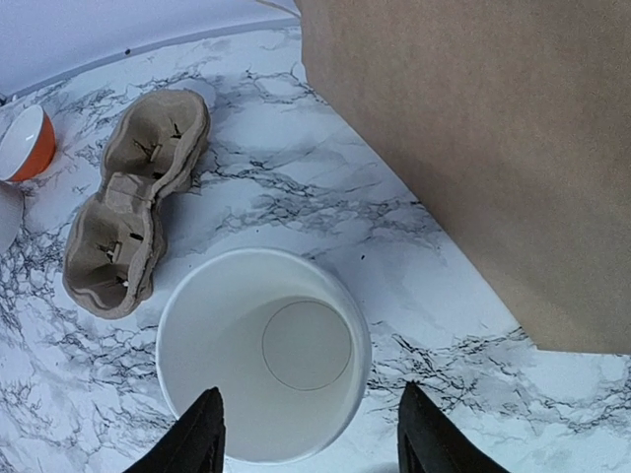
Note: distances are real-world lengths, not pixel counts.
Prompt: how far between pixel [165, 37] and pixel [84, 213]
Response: 0.296 m

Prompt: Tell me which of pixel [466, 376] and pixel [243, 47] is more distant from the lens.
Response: Pixel [243, 47]

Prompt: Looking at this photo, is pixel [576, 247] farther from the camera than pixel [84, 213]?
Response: No

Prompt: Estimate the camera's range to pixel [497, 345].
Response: 0.228 m

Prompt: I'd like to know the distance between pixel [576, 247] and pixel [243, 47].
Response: 0.388 m

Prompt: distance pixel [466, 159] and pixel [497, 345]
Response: 0.155 m

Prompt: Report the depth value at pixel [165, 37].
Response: 0.407 m

